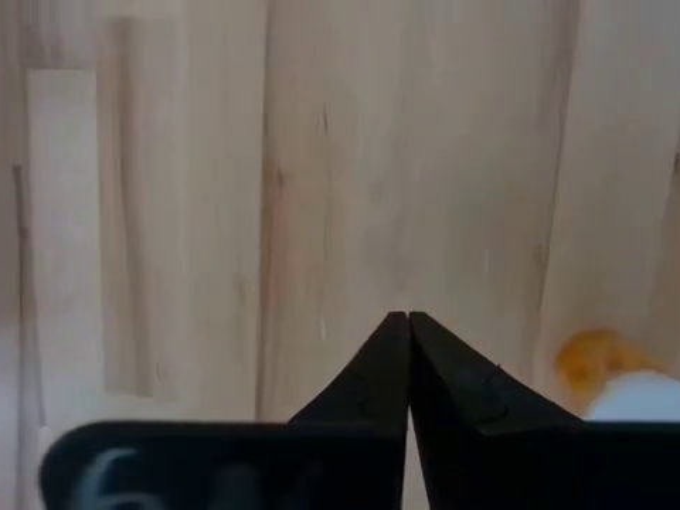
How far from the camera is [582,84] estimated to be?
19.2 centimetres

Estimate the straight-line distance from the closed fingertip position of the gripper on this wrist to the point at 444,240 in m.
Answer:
0.12

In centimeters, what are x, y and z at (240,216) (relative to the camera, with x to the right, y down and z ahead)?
(-5.0, -2.0, 23.8)

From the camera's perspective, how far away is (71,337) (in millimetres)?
273

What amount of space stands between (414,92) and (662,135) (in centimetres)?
10.9

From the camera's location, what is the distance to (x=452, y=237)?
21.4cm

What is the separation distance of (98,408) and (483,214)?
244 millimetres

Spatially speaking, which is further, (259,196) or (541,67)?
(259,196)

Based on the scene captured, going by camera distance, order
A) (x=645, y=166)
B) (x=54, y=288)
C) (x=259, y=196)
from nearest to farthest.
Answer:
(x=645, y=166) → (x=259, y=196) → (x=54, y=288)

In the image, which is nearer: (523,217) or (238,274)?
(523,217)

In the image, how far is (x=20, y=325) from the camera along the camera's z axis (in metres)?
0.28

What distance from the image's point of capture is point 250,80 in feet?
0.74

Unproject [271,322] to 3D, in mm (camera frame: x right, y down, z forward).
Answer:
(-35, 35, 242)

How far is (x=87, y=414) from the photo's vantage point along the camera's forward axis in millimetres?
278

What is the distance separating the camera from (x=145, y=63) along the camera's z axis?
23.9 centimetres

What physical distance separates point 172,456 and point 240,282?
212mm

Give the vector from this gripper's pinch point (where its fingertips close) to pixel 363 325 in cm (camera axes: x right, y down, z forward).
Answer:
(-0.6, 1.5, 12.2)

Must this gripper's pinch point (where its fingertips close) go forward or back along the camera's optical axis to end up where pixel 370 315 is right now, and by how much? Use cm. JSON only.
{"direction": "forward", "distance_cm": 12.0}

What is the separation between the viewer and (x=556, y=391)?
0.21m

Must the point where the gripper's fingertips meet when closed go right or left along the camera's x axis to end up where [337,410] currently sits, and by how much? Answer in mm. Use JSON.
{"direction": "left", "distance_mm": 18}

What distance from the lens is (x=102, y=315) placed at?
0.27 metres

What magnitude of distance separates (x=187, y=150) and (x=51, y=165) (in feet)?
0.27

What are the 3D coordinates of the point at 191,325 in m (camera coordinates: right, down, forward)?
(-0.079, 0.038, 0.253)

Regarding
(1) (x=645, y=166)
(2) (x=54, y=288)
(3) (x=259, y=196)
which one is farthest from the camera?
(2) (x=54, y=288)

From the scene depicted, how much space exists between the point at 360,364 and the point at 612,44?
0.19 meters

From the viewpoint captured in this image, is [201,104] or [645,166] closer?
[645,166]

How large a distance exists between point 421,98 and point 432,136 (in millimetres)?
18
